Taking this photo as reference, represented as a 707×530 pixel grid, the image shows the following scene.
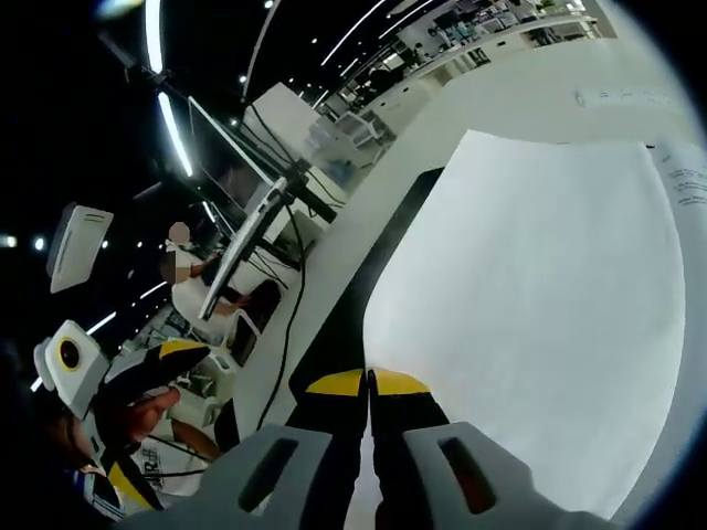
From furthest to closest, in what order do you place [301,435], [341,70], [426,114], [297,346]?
[341,70] > [426,114] > [297,346] > [301,435]

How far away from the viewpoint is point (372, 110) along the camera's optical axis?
7.716 ft

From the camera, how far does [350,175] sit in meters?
3.676

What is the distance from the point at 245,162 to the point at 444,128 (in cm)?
35.2

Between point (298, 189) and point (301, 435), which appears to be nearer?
point (301, 435)

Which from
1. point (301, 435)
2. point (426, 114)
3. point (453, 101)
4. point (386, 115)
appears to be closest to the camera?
point (301, 435)

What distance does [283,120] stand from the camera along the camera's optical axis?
11.283 feet

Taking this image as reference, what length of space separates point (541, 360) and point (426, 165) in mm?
302

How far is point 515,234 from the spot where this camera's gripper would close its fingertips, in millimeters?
133

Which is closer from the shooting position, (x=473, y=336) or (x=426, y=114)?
(x=473, y=336)

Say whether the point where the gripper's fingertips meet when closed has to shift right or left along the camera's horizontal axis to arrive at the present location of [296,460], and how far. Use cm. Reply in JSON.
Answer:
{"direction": "left", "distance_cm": 2.1}

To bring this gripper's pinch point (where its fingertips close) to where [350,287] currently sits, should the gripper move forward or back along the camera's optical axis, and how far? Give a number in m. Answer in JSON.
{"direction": "forward", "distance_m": 0.131}

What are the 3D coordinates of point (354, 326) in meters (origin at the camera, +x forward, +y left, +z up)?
(0.212, 0.008, -0.052)

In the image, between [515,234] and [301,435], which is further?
[515,234]

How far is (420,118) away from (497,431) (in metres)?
0.651

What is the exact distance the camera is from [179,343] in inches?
5.39

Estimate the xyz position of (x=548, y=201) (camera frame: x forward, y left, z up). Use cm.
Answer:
(12.4, -13.5, 5.0)

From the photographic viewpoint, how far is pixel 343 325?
0.226m

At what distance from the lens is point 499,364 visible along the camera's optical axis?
0.099 metres

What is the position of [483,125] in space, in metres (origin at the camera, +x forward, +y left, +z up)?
(0.260, -0.177, 0.212)

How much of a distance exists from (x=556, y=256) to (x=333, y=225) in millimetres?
389

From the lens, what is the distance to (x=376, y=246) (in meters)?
0.270

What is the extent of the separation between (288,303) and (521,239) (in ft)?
1.131

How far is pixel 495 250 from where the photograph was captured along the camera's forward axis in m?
0.140

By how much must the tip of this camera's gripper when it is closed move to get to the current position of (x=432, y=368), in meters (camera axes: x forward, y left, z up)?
(0.000, -0.037, 0.003)

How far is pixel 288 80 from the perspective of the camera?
11.112 ft

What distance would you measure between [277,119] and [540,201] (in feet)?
14.914
